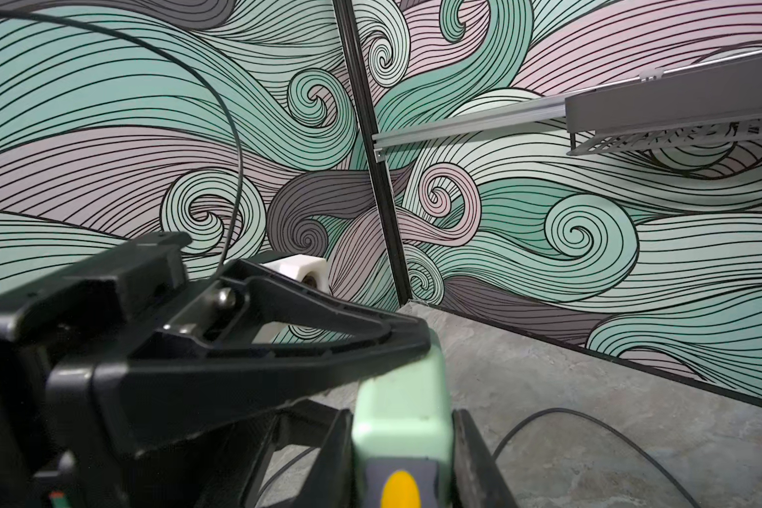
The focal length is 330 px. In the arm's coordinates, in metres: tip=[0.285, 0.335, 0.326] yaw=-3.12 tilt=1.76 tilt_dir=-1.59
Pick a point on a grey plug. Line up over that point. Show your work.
Grey plug: at (401, 502)
Spot straight below the gripper: (399, 429)
Offset right in the picture ≈ 0.001 m
Offset up in the picture ≈ -0.026 m
Picture right, in the arm's axes = (cos(yaw), sin(yaw)) = (cos(-3.12), sin(-3.12)) = (-1.000, -0.022)
Picture up, in the arm's axes = (-sin(yaw), cos(yaw)) = (0.022, -1.000)
Move = offset right · picture right + offset up · picture up = 0.001 · (-1.000, -0.022) + (-0.026) · (0.022, -1.000) = (-0.002, 0.026) m
Goal = tip + move = (0.285, 0.335) + (-0.002, 0.026) = (0.283, 0.361) m
Distance to move = √((-0.002)² + 0.026²) = 0.026 m
Lined up before the move (within 0.02 m)? 0.026 ≥ 0.02, so no
